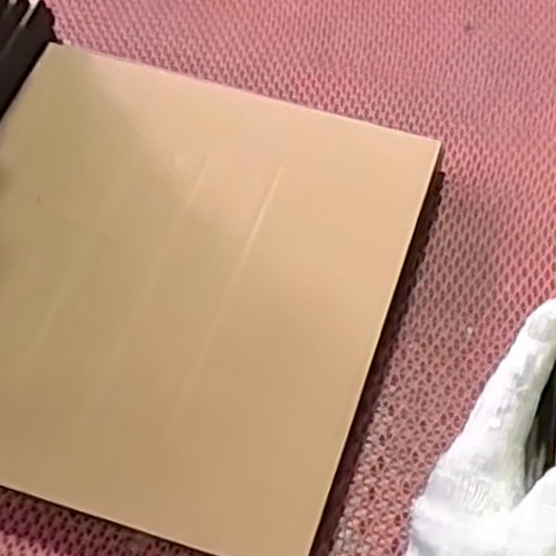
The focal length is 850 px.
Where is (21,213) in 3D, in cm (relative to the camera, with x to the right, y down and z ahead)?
(-13.4, -3.4, 46.7)

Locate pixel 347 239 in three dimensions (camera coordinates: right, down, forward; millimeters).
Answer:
(36, -20, 438)

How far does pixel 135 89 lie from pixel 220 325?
0.502 feet

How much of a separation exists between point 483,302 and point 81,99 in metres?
0.252

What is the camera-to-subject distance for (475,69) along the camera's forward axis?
538 millimetres

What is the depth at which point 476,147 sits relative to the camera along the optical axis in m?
0.510

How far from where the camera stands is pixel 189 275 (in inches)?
17.69

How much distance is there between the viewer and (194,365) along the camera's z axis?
0.425m

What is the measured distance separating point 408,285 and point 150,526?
185mm

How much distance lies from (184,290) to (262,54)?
19.9cm

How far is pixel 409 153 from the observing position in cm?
45.6

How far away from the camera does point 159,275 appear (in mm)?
451

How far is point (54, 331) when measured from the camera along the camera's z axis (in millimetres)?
438

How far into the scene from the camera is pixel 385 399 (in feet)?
1.452

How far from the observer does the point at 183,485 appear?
1.311 feet

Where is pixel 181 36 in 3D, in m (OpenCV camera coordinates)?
(-0.061, -0.157, 0.564)

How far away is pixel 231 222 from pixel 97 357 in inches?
3.87
